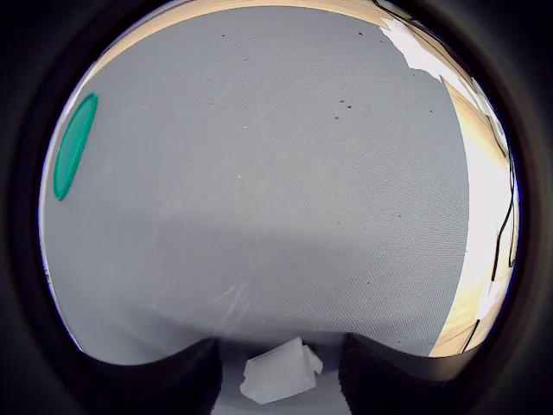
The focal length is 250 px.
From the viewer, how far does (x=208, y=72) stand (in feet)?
0.268

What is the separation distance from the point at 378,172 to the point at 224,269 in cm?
6.2

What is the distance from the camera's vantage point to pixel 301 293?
0.257 ft

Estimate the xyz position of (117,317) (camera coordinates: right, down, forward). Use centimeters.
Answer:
(-8.5, 5.4, 8.0)

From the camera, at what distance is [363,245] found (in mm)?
78

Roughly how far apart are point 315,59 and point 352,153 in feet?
0.152

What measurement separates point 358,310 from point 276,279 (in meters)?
0.032

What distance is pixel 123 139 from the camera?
82mm

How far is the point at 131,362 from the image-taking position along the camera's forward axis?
8.0 cm

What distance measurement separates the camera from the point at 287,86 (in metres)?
0.080

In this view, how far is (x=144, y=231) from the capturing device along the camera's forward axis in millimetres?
81

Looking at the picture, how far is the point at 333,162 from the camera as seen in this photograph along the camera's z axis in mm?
79

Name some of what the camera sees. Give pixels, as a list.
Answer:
- white terminal (279, 371)
- green lid (74, 146)

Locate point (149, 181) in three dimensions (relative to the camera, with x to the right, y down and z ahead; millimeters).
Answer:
(-50, -13, 81)
